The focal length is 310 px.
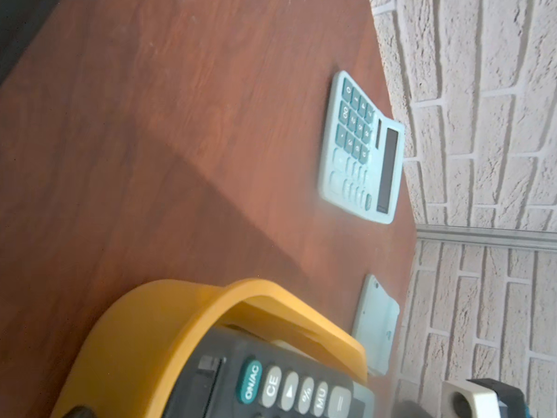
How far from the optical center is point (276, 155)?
249mm

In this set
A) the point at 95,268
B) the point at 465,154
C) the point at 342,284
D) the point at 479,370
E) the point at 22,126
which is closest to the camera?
the point at 22,126

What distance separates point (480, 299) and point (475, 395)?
577 millimetres

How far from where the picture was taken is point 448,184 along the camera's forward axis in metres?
0.73

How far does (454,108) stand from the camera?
56.1 centimetres

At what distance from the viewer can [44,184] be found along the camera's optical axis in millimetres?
108

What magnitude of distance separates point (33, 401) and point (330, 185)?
0.866 feet

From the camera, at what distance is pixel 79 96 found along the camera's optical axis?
0.390 ft

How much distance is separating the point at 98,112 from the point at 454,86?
0.55 m

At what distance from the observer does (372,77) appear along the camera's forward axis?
1.438ft

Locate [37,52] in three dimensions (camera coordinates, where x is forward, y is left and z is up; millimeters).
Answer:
(106, 85, 51)

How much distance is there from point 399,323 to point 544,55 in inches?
21.07

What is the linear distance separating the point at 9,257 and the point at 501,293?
91.3 centimetres

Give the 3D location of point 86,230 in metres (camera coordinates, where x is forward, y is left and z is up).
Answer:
(0.122, 0.080, -0.009)

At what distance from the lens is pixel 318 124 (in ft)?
1.01

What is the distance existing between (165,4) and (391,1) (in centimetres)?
38.9

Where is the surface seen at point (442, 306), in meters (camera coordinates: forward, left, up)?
(0.795, -0.396, -0.229)

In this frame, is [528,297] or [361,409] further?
[528,297]

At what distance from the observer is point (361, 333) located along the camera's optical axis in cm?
43.6

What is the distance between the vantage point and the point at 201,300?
9.9 centimetres

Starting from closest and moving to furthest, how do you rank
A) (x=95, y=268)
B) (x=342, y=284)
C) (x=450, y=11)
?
(x=95, y=268), (x=342, y=284), (x=450, y=11)

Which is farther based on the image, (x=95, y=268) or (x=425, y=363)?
(x=425, y=363)

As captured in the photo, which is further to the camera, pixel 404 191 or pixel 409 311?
pixel 409 311
